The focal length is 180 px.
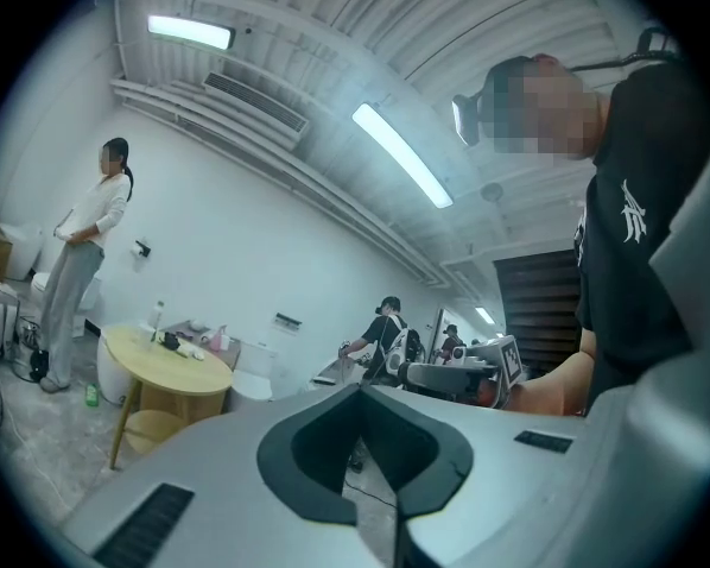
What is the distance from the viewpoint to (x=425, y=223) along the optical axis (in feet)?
7.753

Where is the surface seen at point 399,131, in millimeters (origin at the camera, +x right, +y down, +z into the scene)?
(394, -1404, 1337)

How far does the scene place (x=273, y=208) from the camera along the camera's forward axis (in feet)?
6.450

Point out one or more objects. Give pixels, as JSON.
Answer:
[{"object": "person", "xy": [81, 260]}, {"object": "round yellow table", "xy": [178, 360]}]

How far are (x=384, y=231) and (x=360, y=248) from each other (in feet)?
1.547

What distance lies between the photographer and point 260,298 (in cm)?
181.6

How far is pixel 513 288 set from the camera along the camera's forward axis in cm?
217.6

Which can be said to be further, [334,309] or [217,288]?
[334,309]

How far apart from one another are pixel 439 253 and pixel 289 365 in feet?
9.092

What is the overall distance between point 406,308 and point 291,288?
1949 mm

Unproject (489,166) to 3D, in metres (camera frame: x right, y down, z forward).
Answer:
(1.250, -1.119, 1.272)

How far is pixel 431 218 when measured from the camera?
2217mm

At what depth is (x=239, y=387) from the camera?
1110mm

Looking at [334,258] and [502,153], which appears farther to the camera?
[334,258]

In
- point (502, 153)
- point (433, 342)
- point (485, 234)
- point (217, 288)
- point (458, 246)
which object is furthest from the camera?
point (433, 342)

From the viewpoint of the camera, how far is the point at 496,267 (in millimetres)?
2244

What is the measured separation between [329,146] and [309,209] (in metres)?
0.806

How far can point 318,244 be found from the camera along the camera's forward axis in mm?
2243
